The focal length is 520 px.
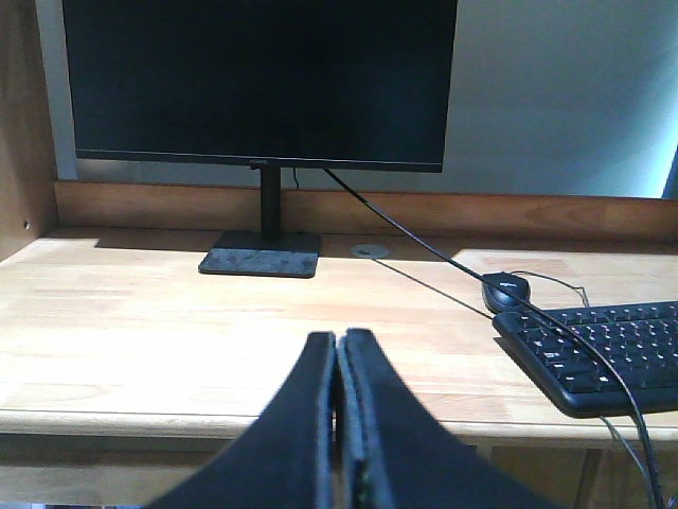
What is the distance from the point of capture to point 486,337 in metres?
0.63

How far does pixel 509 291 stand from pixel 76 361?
1.688 feet

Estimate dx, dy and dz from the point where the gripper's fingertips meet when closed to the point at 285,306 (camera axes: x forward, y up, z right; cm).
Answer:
(55.2, -5.7, -7.0)

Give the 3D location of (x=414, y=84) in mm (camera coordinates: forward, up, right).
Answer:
(730, 215, 103)

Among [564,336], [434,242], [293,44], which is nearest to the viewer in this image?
[564,336]

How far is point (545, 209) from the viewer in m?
1.01

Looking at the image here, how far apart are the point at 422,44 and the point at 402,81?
0.05 meters

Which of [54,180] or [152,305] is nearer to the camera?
[152,305]

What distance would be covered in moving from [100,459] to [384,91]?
0.55 meters

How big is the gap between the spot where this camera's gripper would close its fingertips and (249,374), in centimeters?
43.7

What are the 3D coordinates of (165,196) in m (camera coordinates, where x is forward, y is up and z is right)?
(0.922, 0.074, -0.305)

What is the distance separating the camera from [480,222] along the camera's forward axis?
101.4 cm

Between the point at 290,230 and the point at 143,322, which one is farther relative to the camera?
the point at 290,230

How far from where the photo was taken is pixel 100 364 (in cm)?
54.0

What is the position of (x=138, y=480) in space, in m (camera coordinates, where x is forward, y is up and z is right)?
(0.502, -0.229, -0.191)

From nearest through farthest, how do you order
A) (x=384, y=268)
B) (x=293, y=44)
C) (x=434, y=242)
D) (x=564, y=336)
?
1. (x=564, y=336)
2. (x=293, y=44)
3. (x=384, y=268)
4. (x=434, y=242)

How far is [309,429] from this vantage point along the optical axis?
7.6 cm

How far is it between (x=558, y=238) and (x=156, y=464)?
823mm

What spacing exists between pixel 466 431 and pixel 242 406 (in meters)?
0.21

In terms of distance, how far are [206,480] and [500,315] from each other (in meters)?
0.61

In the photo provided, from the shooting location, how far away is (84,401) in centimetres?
48.4

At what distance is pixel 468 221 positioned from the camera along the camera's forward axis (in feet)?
3.32

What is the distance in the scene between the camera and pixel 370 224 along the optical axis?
1.00 metres

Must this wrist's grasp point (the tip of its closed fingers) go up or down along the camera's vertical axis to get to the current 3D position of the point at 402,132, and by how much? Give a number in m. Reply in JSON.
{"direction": "up", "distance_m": 0.189}

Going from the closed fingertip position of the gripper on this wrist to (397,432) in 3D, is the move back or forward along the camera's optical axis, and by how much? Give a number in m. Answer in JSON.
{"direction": "back", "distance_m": 0.044}

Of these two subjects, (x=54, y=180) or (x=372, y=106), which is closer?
(x=372, y=106)

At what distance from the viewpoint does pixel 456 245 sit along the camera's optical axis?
38.05 inches
